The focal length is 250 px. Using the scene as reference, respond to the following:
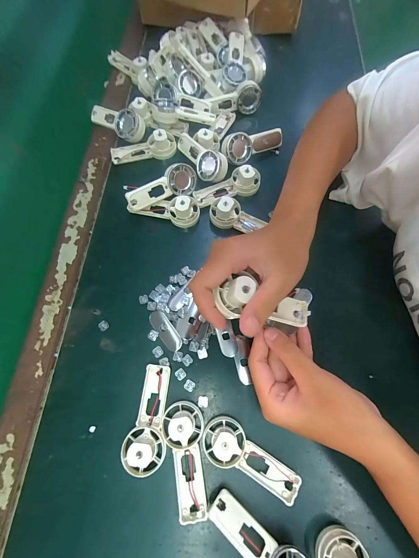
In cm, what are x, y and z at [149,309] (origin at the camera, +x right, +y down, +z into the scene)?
(-7.0, 3.6, 28.9)

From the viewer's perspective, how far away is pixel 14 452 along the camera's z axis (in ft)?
0.791

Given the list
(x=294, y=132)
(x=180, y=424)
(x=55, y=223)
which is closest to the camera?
(x=180, y=424)

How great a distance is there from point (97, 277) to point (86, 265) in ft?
0.074

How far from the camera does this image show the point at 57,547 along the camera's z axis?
21.7cm

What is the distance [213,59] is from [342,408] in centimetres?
50.4

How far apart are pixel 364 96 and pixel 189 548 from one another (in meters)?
0.473

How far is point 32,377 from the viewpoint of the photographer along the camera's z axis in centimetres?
26.4

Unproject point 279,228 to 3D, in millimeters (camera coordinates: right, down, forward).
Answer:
(65, -47, 232)

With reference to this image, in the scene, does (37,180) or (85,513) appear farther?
(37,180)

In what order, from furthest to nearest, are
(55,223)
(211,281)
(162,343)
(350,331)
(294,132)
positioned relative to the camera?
(55,223)
(294,132)
(350,331)
(162,343)
(211,281)

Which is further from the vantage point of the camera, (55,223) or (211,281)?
(55,223)

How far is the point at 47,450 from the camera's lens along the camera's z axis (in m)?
0.242

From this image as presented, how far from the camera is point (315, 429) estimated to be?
194mm

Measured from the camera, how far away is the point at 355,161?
1.019ft

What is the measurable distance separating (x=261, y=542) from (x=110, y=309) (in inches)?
9.94

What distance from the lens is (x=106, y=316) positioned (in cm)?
28.7

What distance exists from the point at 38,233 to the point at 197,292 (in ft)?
6.281

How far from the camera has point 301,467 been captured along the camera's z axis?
0.246 m

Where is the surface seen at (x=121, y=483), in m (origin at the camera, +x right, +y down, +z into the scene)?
(-0.082, 0.190, 0.233)

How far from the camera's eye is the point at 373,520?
227 millimetres

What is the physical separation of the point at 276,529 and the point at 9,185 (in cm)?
214.2

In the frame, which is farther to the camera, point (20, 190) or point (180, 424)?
point (20, 190)
